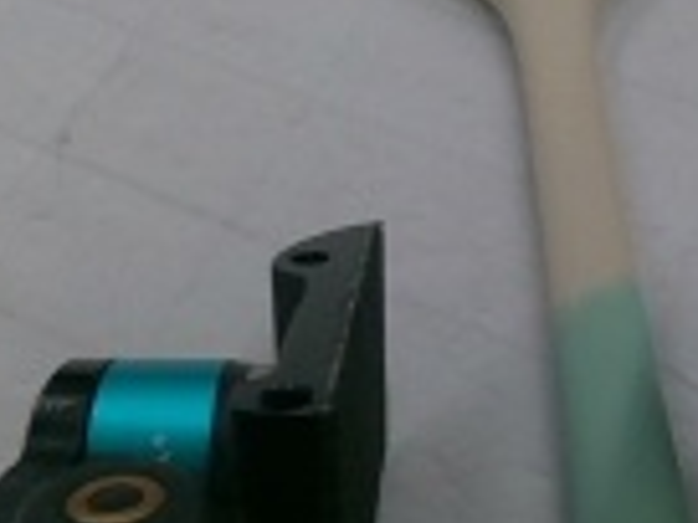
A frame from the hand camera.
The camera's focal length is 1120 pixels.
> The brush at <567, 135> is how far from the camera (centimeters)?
roughly 12.8 cm
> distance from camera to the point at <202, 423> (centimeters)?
roughly 7.7 cm
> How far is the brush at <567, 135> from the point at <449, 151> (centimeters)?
roughly 1.4 cm
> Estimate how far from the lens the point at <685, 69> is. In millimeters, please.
roughly 137 mm
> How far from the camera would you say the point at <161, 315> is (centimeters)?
roughly 12.2 cm
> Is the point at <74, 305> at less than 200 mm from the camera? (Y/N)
Y
